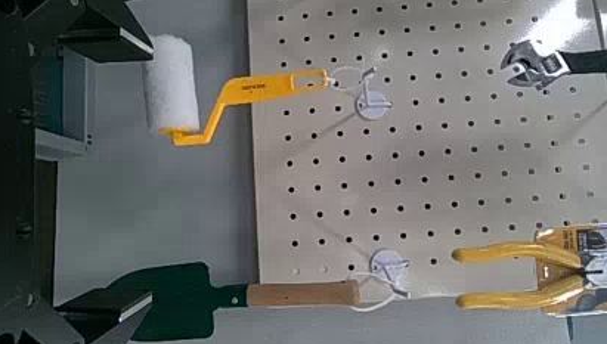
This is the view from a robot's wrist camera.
the spot at pixel column 121, row 139 depth value ... 0.400 m
distance camera to the spot at pixel column 364, row 331 ... 0.348 m
farther from viewpoint the spot at pixel column 551, row 260 vs the spot at pixel column 513, row 191 ... the spot at pixel column 513, row 191
distance camera to the spot at pixel column 405, row 126 ... 0.352 m
real distance the spot at pixel column 551, row 260 to the spot at pixel column 513, row 191 ... 0.109 m
